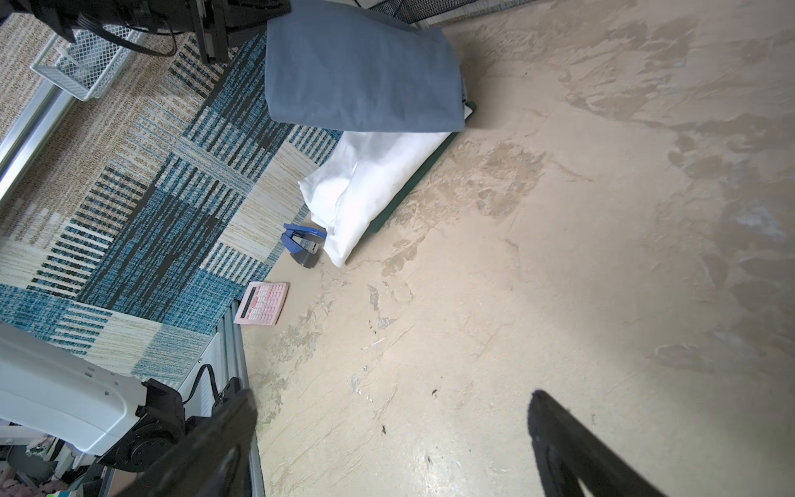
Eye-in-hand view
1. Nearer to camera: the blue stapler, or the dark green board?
the dark green board
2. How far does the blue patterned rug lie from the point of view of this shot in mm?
approx. 535mm
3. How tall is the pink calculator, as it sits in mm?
approx. 18mm
